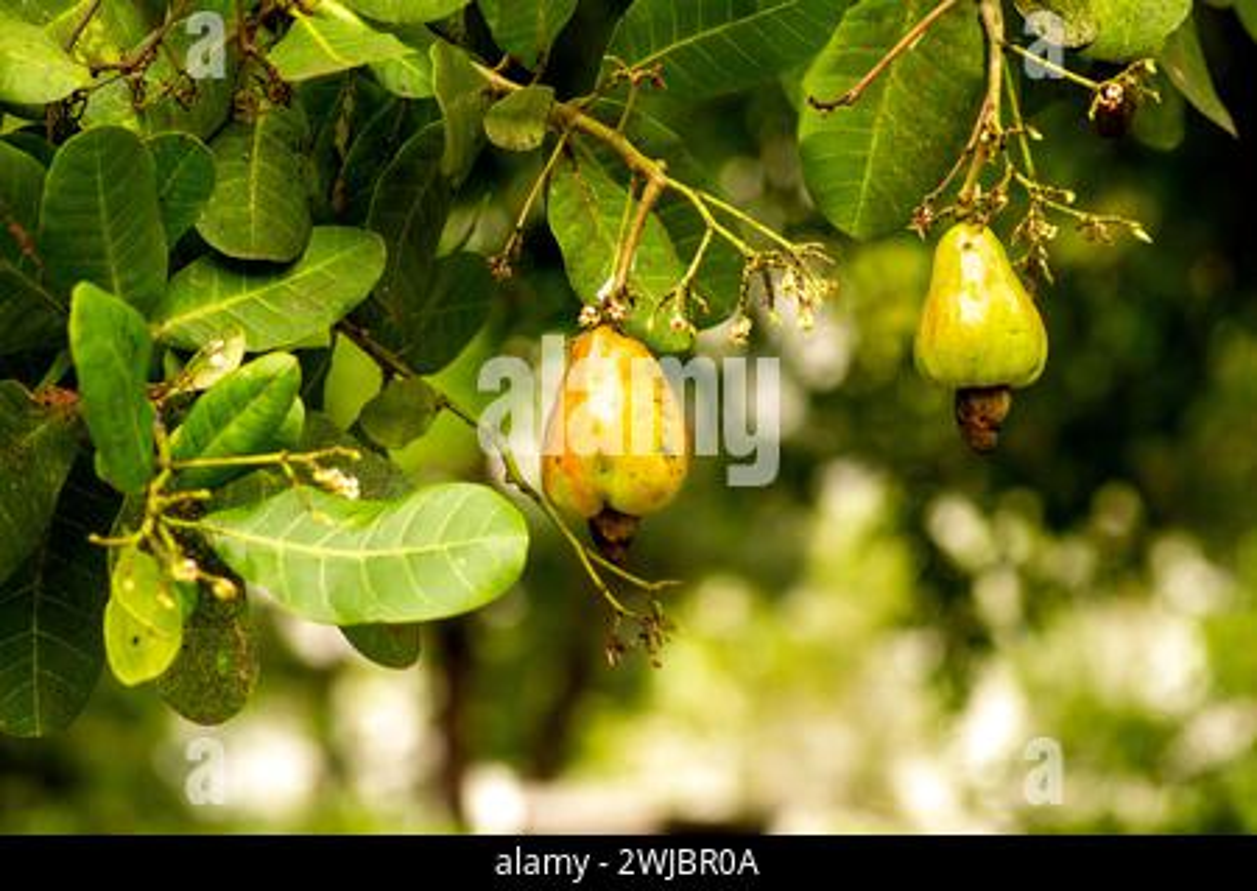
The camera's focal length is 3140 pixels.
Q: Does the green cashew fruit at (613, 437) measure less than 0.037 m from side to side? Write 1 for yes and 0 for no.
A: 0
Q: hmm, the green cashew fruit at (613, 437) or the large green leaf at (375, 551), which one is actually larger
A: the large green leaf
